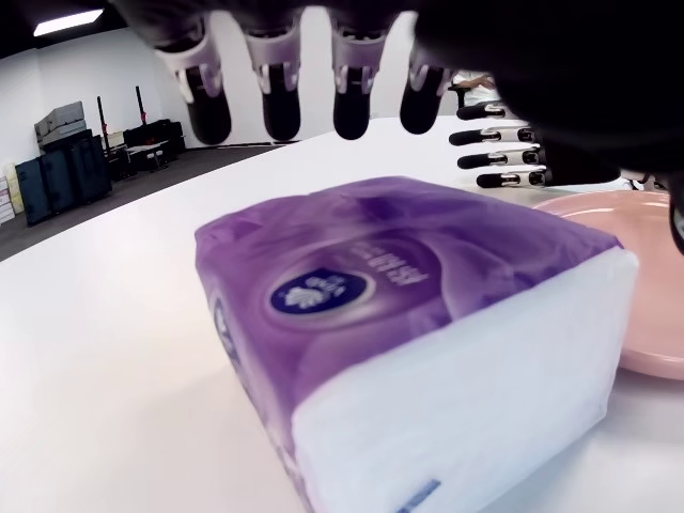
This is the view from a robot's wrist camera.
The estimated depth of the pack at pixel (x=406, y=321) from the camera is 3.0 inches.
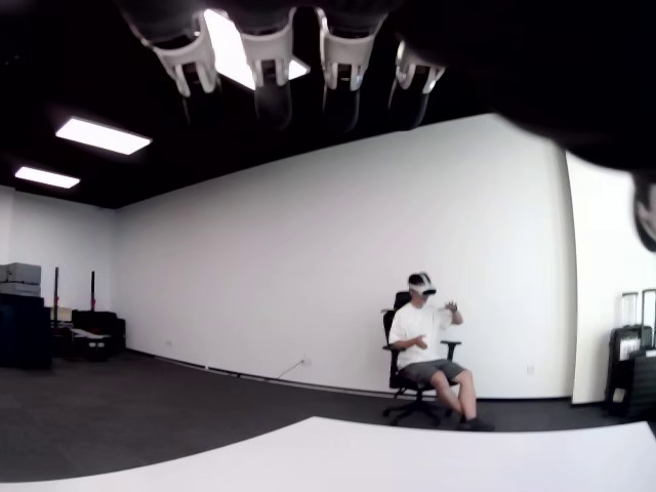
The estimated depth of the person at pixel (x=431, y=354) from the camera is 143.4 inches.
